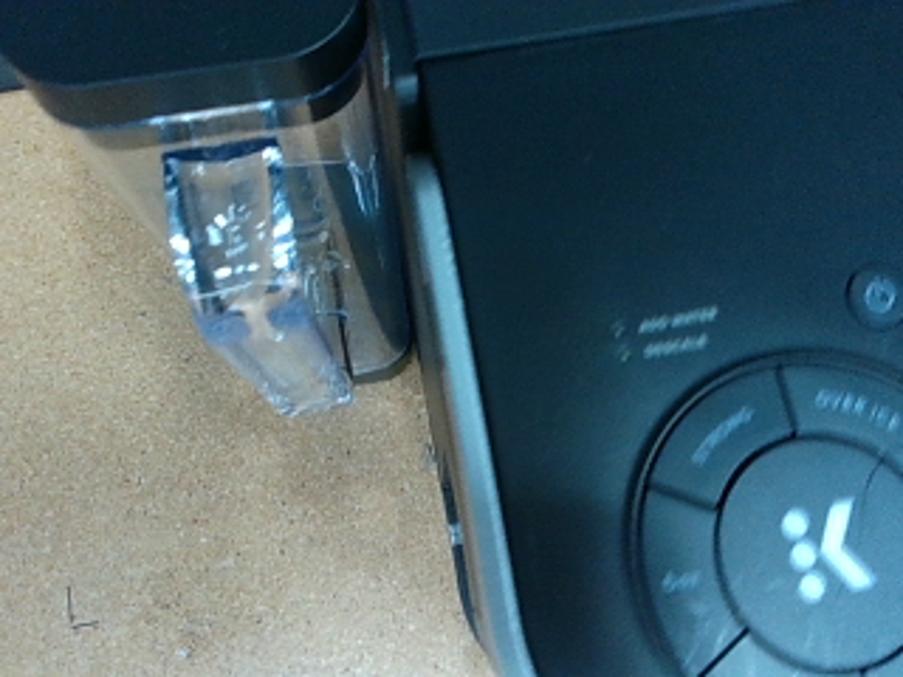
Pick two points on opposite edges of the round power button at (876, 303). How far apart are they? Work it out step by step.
Physical span ≈ 1.2 cm
Edge pixels: (876, 266), (876, 328)
Apparent span = 328 - 266 = 62 px
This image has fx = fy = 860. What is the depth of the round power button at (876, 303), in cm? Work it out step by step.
Distance from the camera = focal length · physical span / apparent span = 860 · 1.2 / 62 = 16.6 cm
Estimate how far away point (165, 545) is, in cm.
44.7
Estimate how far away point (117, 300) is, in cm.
48.1
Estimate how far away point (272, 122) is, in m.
0.199
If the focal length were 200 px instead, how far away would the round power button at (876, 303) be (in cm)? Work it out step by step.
Distance from the camera = focal length · physical span / apparent span = 200 · 1.2 / 62 = 3.9 cm
